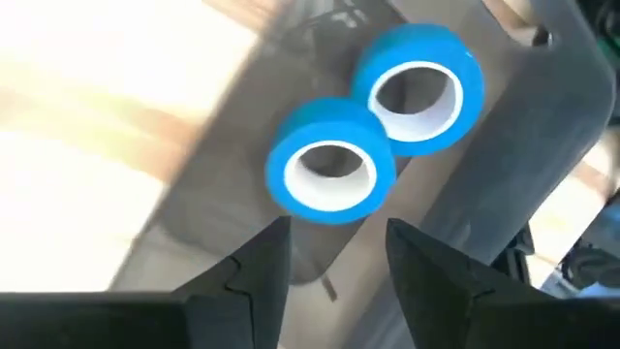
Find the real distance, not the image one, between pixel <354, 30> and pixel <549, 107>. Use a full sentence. The real-world distance between pixel <354, 30> and pixel <549, 107> is approximately 15.1 centimetres.
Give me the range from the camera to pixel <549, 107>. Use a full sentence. Looking through the camera, pixel <549, 107> is about 21.5 centimetres away.
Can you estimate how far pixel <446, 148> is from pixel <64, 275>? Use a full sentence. The segment joining pixel <64, 275> and pixel <446, 148> has a length of 24.7 centimetres.
